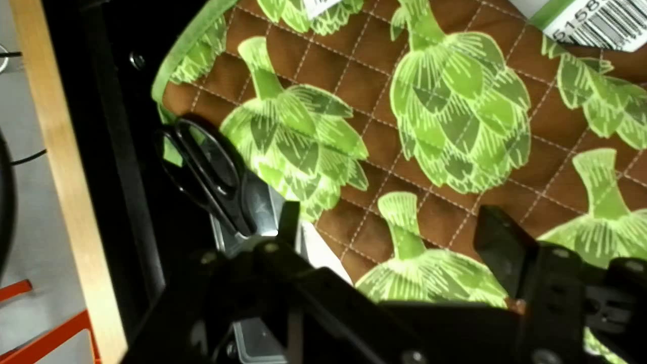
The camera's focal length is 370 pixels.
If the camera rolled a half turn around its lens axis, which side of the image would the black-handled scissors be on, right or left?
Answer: right
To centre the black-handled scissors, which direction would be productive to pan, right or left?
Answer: left
